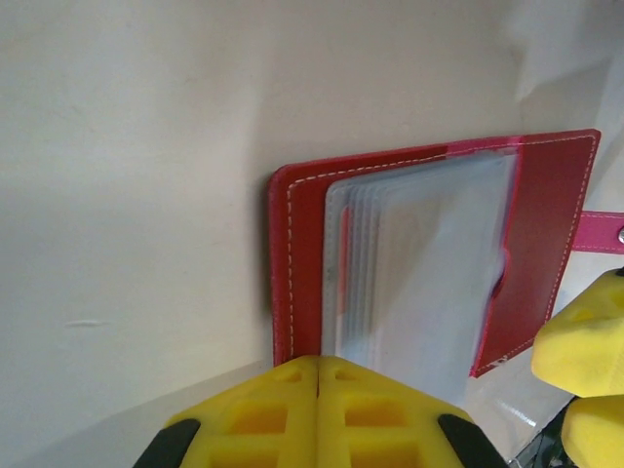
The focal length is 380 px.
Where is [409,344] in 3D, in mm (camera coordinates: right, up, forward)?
(28, -33, 112)

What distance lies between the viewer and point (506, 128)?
0.432ft

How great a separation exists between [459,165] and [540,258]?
89 mm

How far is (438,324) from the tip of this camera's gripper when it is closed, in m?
0.05

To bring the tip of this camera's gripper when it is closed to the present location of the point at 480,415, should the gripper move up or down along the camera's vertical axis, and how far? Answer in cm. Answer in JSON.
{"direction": "down", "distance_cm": 6.4}

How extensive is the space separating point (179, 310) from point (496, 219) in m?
0.10

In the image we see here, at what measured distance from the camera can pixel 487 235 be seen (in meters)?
0.12

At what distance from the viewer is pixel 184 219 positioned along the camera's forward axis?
71 mm

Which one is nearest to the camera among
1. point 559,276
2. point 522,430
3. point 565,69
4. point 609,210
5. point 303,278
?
point 303,278

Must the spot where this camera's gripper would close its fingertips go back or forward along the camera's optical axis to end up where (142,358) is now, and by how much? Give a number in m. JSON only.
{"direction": "back", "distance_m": 0.020}

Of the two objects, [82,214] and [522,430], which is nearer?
[82,214]

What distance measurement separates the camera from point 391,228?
0.09 meters

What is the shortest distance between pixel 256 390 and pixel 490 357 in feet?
0.42

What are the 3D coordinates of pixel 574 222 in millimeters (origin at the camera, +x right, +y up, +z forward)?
(119, 5, 173)

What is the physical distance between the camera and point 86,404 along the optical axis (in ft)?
0.23

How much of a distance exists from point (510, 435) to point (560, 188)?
0.19m

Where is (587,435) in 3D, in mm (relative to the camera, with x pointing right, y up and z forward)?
(59, -43, 81)

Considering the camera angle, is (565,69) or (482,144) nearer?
(482,144)

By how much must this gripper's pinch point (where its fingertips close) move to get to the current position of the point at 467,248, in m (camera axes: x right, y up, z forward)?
(0.046, 0.030, 0.023)

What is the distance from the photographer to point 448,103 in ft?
0.35

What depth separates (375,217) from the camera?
8.7 centimetres

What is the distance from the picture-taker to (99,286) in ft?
0.21

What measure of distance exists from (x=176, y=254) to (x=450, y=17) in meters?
0.09

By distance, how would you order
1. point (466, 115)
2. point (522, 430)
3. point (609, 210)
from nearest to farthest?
point (466, 115) < point (609, 210) < point (522, 430)

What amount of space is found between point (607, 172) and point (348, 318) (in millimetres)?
208

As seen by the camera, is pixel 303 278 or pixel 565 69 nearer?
pixel 303 278

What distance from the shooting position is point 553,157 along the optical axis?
0.14m
